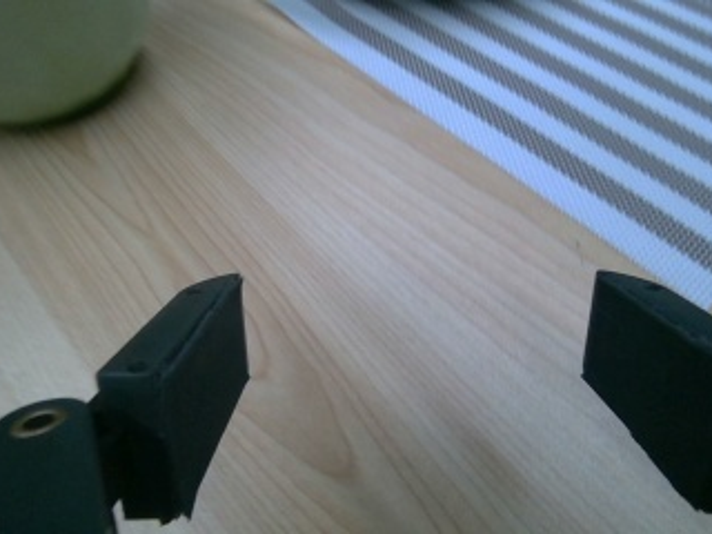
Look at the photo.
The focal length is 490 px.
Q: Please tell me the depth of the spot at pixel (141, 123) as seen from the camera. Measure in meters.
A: I'd say 0.197 m.
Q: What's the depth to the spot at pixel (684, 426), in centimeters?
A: Estimated at 7.1 cm.
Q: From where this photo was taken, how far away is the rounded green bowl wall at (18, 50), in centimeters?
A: Around 15.5 cm.
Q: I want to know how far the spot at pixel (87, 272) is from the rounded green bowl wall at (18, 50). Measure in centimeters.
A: It comes to 7.2 cm.
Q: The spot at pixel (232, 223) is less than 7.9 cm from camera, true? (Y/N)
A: N.
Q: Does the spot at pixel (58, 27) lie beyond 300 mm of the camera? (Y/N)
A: N.
